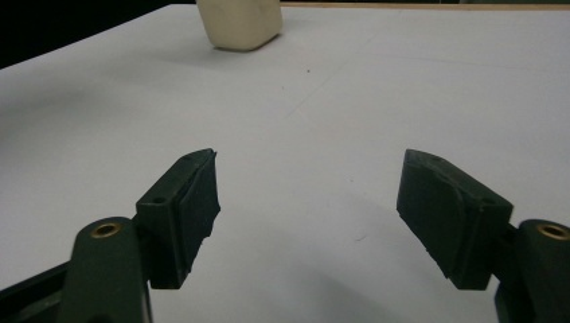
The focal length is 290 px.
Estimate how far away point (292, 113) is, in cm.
23.5
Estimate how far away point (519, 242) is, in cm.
6.3
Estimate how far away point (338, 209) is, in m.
0.16
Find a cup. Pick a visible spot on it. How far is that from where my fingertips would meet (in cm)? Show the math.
Where the fingertips would meet: pixel (307, 178), depth ≈ 11.2 cm
Cup: pixel (239, 23), depth ≈ 32.7 cm
Ahead = object depth - fingertip depth = 32.7 - 11.2 = 21.5 cm
Right of the fingertips ≈ -5.9 cm
Down from the fingertips ≈ -16.1 cm
Straight-line distance = √(ahead² + right² + down²) = √(21.5² + (-5.9)² + (-16.1)²) = 27.5 cm
